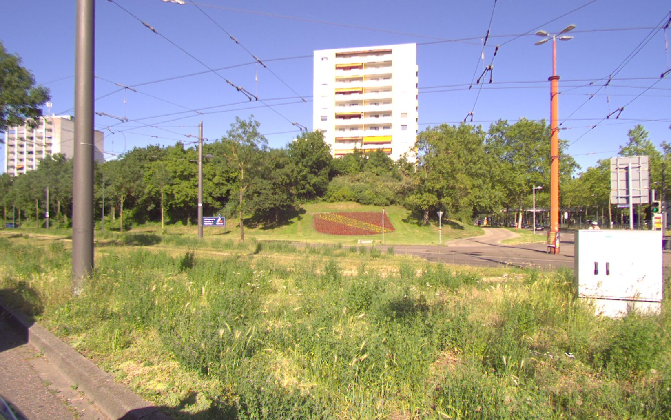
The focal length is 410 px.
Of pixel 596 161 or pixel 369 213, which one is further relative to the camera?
pixel 596 161

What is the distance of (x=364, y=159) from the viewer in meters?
63.4

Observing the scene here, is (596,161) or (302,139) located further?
(596,161)

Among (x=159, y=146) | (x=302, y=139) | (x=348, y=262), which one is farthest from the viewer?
(x=159, y=146)

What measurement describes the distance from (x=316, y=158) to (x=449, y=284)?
144ft

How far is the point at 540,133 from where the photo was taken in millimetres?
68967

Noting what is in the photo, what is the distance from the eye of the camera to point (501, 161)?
73.9 metres

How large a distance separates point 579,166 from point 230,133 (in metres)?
66.1

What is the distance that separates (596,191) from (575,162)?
23.0 ft

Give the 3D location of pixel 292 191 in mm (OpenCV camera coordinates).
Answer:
(-5877, -2403, 55687)

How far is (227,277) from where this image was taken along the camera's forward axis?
23.5 feet

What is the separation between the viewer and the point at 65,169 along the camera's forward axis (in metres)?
51.2

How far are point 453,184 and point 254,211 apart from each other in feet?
83.0

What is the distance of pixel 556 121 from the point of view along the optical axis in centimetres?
2374

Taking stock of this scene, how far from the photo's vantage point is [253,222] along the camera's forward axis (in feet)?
167

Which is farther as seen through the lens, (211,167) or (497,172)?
(497,172)

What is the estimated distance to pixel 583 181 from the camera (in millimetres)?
76184

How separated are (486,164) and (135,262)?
6847 centimetres

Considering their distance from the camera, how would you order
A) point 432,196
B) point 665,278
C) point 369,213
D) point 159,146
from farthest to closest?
1. point 159,146
2. point 369,213
3. point 432,196
4. point 665,278

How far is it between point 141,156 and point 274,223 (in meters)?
26.2

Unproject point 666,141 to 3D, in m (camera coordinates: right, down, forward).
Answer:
(37.65, -7.60, 46.26)

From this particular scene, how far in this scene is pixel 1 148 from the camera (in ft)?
84.0

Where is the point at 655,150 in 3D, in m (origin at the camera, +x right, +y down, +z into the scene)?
(42.19, -7.61, 53.60)
